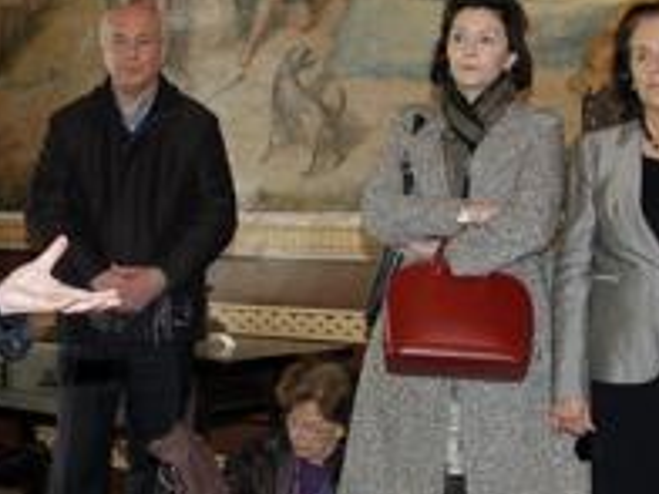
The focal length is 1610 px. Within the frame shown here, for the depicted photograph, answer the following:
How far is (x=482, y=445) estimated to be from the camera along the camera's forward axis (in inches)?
149

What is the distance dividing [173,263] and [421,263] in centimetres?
110

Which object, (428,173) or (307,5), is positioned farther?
(307,5)

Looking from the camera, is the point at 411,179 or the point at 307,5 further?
the point at 307,5

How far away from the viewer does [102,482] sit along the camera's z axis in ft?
15.9

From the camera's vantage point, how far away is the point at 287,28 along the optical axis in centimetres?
602

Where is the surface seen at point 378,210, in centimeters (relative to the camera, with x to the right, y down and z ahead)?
(11, -9, 388)

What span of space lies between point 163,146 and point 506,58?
1.32 m

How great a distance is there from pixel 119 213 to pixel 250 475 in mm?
1031

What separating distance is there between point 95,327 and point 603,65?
1793 millimetres

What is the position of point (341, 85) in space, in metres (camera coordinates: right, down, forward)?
(0.04, -0.59, 5.86)

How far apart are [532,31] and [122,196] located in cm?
148

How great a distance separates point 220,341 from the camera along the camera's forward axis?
556 cm

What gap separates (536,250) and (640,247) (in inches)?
9.4

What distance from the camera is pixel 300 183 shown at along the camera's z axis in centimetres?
602

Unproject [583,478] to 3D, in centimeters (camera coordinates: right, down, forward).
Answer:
(59, 54, 383)

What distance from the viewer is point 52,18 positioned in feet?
23.4

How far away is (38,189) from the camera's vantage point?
4923 mm

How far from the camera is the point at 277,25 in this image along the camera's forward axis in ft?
19.9

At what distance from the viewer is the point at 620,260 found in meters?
3.74
